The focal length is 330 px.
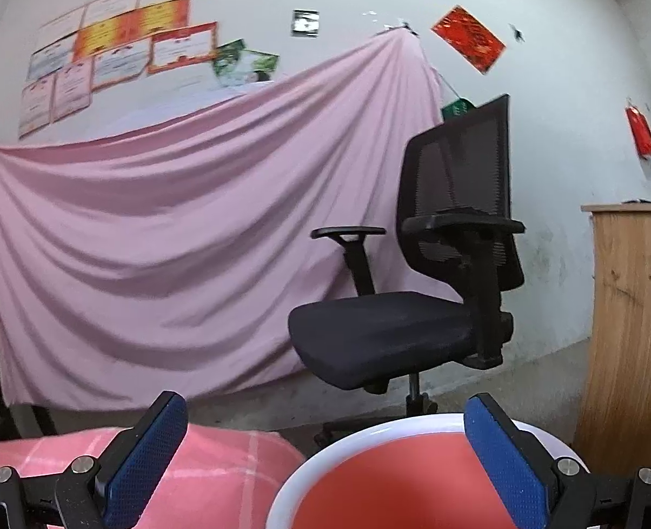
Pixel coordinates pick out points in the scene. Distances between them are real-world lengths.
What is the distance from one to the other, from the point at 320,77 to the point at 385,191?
0.482 meters

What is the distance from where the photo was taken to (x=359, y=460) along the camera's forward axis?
0.304m

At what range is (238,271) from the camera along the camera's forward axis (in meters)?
1.028

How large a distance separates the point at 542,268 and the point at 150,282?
1.618 m

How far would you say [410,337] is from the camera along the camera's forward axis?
1.784ft

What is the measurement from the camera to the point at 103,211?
3.101 feet

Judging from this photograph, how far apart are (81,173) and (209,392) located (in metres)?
0.887

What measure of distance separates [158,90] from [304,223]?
762mm

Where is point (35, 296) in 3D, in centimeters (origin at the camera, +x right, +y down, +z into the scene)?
(-104.0, 7.8, 85.1)

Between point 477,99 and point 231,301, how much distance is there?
51.14 inches

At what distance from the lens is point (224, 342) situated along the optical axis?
1.004m

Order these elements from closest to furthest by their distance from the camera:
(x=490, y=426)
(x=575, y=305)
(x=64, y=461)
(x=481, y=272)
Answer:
(x=490, y=426)
(x=64, y=461)
(x=481, y=272)
(x=575, y=305)

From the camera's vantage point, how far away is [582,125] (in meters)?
1.362

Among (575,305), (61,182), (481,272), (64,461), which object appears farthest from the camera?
(575,305)

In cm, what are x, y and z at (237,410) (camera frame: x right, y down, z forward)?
(-32.5, 53.2, 110.7)

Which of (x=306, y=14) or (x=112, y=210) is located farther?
(x=306, y=14)

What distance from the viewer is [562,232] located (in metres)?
1.339

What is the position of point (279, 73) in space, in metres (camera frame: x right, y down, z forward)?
(-0.164, -0.712, 1.079)

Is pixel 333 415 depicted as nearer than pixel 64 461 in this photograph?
No

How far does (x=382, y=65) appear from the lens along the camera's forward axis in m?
1.103

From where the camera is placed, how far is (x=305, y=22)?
1.083 meters

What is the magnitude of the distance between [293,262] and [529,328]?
44.30 inches
